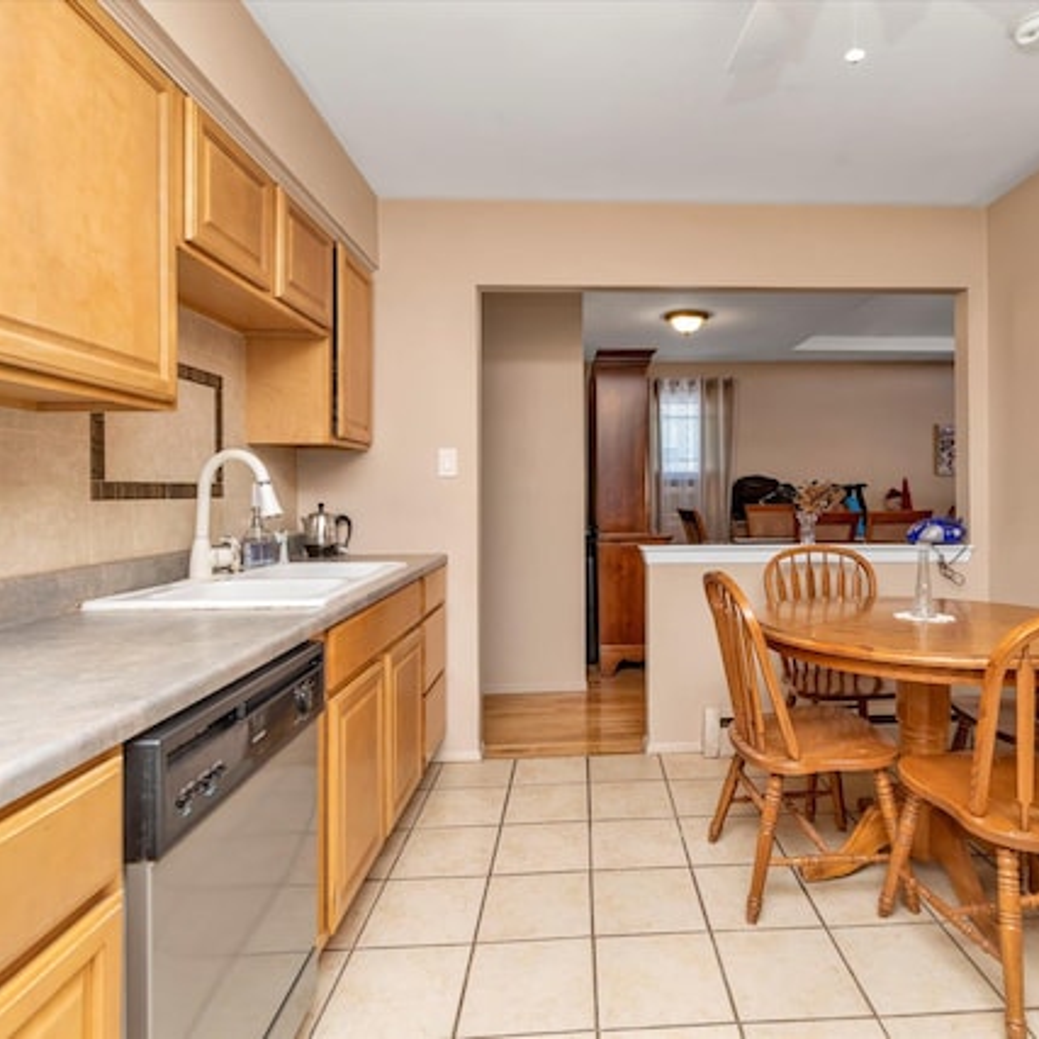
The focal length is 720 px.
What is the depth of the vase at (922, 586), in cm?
220.1
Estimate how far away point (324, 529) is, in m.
2.879
